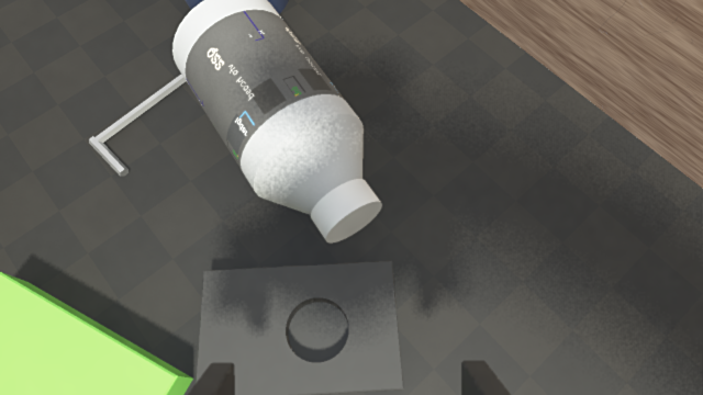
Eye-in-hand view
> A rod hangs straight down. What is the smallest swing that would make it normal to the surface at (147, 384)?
0 degrees
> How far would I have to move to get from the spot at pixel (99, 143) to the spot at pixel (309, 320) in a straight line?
15.1 cm
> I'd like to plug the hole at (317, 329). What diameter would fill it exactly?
2.8 cm
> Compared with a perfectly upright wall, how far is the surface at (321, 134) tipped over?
54 degrees
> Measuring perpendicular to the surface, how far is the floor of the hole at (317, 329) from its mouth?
1.0 cm
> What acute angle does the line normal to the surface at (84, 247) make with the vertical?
0 degrees
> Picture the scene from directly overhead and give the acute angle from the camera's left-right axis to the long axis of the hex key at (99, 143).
46 degrees
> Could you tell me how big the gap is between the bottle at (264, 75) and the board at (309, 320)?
1.0 cm
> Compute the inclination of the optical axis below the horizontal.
66 degrees
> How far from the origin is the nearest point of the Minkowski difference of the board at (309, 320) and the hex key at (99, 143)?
7.7 cm
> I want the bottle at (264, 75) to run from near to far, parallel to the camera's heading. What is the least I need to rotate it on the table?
33 degrees
